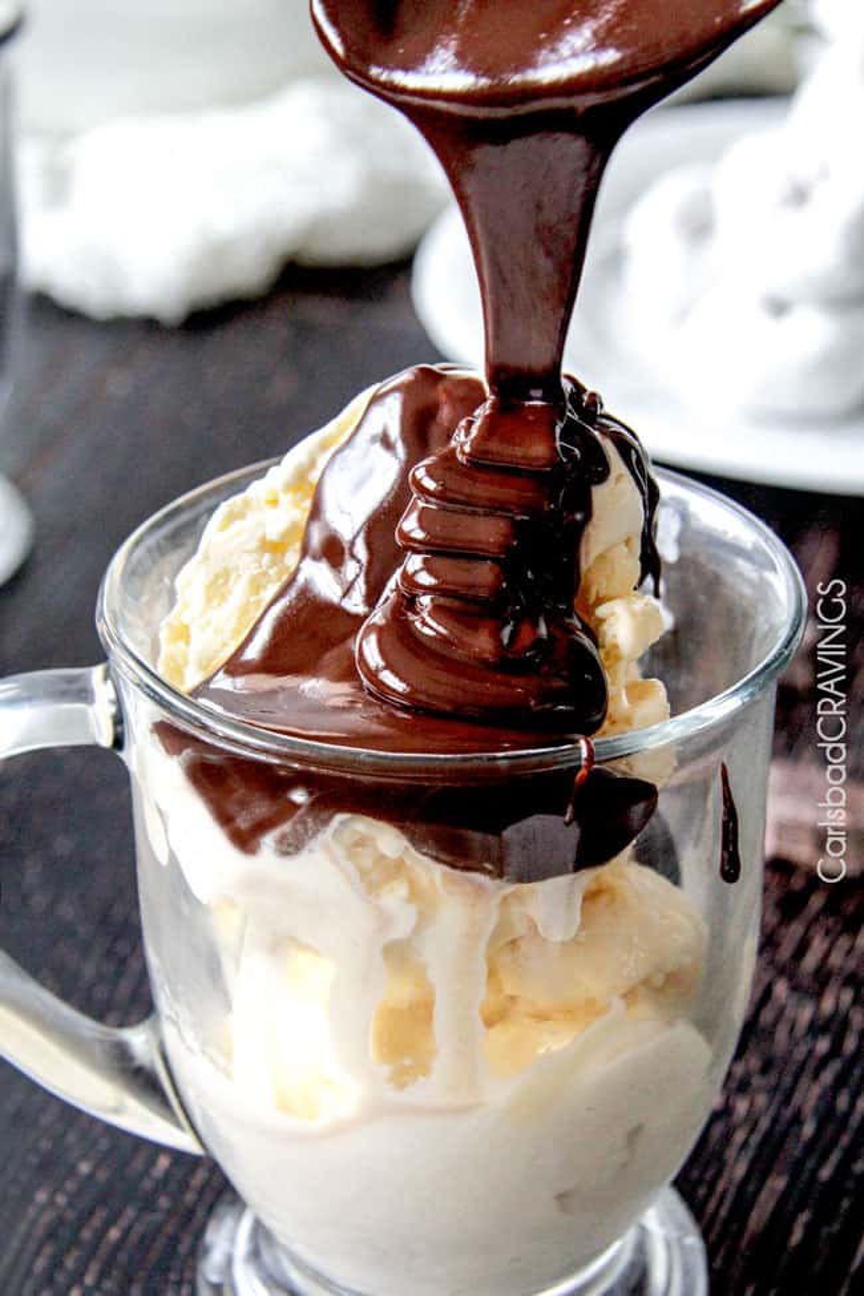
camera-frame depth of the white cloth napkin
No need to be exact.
57cm
